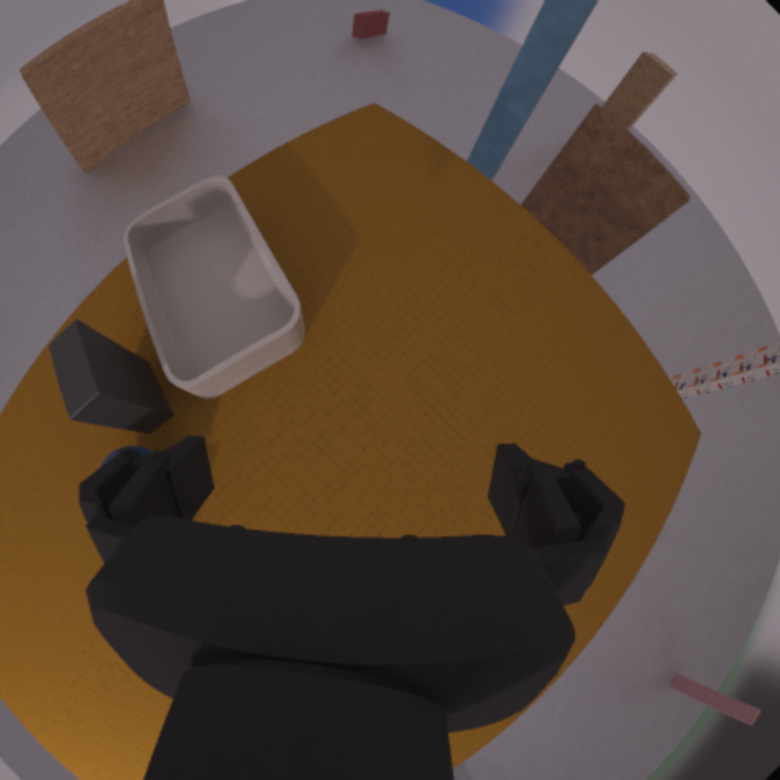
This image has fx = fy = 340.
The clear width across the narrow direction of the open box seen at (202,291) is 0.11 meters.
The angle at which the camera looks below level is 76 degrees.
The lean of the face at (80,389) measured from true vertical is 90 degrees.
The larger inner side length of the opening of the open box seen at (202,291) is 0.18 meters.
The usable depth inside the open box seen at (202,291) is 0.04 meters.
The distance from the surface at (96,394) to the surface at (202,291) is 0.16 meters.
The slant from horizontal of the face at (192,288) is 0 degrees.
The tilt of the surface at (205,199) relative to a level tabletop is 90 degrees.
